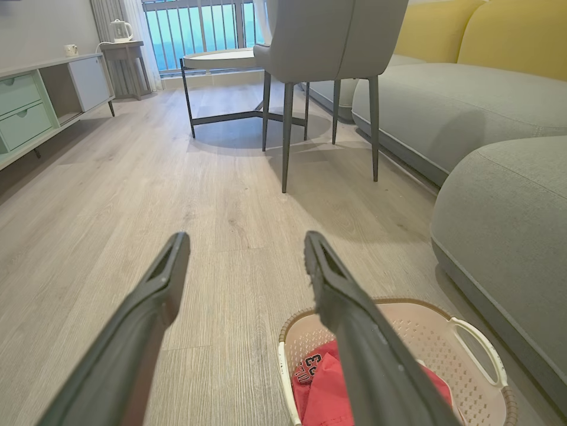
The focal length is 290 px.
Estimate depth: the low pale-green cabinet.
about 1.20m
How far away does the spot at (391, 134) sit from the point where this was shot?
about 1.37m
